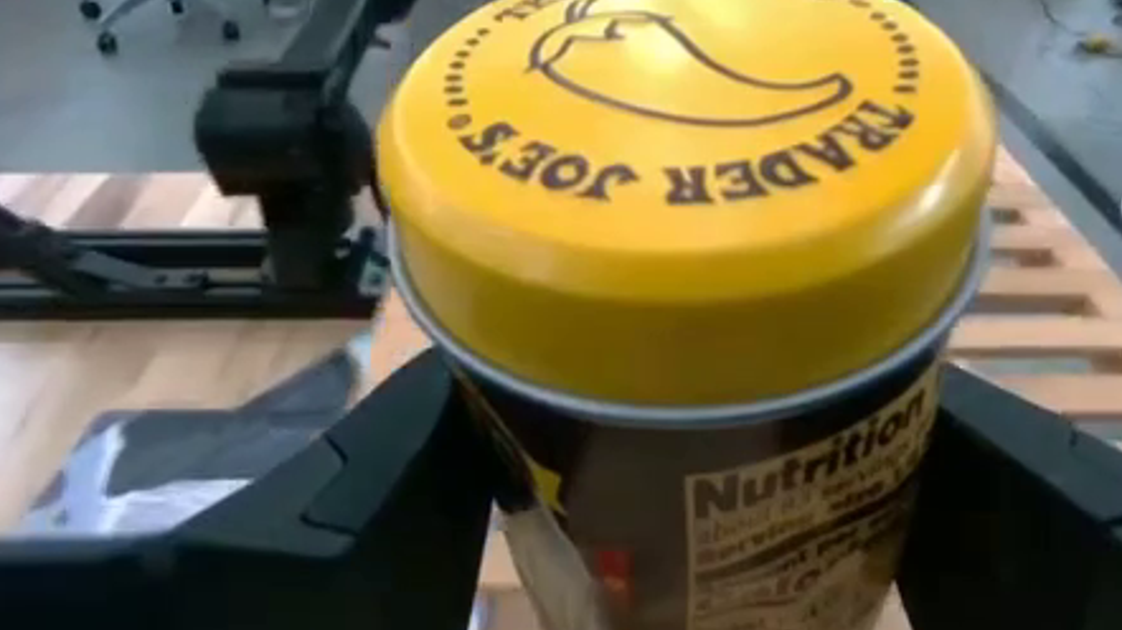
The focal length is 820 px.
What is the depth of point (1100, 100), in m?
2.690
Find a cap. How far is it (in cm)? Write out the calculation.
Position in the image: (686, 135)
Edge pixels: (382, 182), (986, 182)
Size in pixels = 986 − 382 = 604 px
Actual size ≈ 4.2 cm
Distance = focal length × actual size / size in pixels = 820 × 4.2 / 604 = 5.7 cm
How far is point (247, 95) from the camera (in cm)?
45.9
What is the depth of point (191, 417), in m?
0.434
